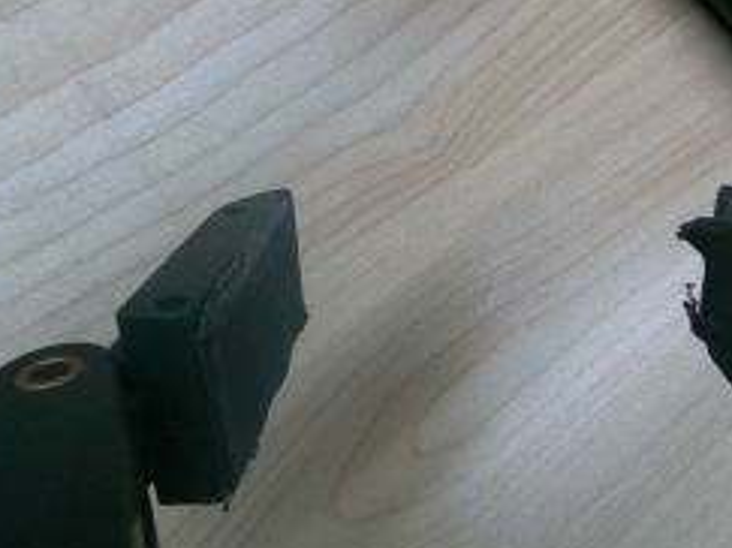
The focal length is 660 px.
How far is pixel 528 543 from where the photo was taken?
145 mm

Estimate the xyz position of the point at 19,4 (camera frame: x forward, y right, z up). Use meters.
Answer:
(0.156, -0.076, 0.061)

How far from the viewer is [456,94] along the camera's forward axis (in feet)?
0.529

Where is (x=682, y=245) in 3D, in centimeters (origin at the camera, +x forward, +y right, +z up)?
(15.9, 8.2, 0.7)

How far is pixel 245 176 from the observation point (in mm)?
154

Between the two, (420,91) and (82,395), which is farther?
(420,91)

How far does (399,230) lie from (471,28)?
0.057 m

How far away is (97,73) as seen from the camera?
6.11 inches

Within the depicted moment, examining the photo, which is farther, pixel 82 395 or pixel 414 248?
pixel 414 248

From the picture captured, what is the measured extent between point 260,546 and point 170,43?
0.114 meters

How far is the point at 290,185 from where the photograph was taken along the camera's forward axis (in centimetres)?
15.4

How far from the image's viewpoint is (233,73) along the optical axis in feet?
0.517

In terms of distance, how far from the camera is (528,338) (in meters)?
0.153

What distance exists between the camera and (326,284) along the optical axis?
15.1 cm

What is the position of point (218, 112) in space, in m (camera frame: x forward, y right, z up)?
(0.156, -0.033, 0.037)

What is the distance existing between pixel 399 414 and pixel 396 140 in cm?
6.5

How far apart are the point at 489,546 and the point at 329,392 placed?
0.049 metres

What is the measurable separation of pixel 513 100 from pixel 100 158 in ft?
0.319

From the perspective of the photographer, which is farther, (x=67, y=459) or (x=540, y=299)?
(x=540, y=299)

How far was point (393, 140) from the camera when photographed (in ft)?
0.519

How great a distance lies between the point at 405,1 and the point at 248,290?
109mm
